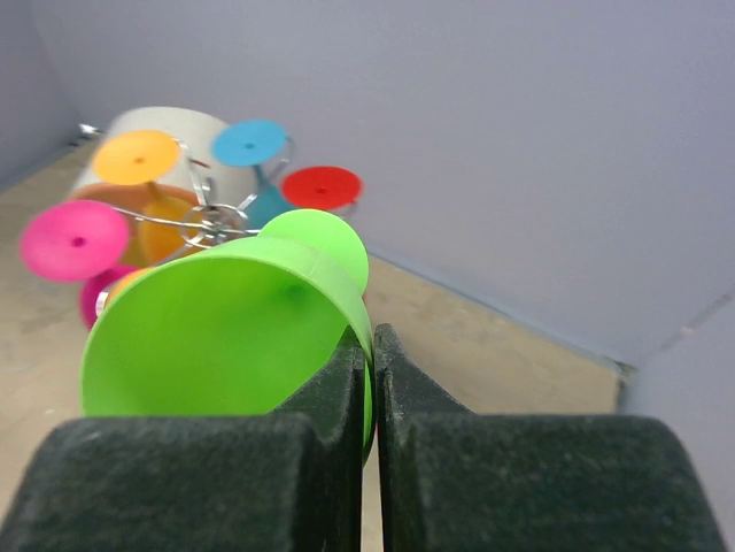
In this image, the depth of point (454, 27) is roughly 519 mm.
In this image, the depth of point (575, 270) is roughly 678 mm.
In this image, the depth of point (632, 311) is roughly 682 mm.
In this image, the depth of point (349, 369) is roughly 102 mm.
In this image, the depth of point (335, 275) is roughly 140 mm.
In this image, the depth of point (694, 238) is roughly 564 mm.
